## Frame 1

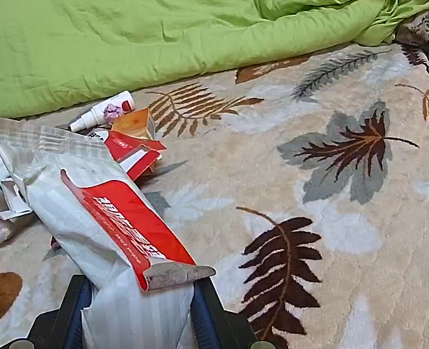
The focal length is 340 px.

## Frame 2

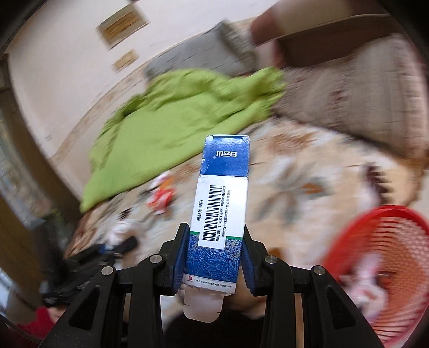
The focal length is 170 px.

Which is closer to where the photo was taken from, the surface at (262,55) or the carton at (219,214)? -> carton at (219,214)
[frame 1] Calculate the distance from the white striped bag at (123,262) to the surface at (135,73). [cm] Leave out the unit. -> 46.2
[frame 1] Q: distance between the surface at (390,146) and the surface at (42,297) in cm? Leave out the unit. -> 35.0
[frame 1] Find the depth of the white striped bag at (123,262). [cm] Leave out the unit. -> 9.8
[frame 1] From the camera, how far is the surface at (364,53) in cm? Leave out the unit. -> 50.6
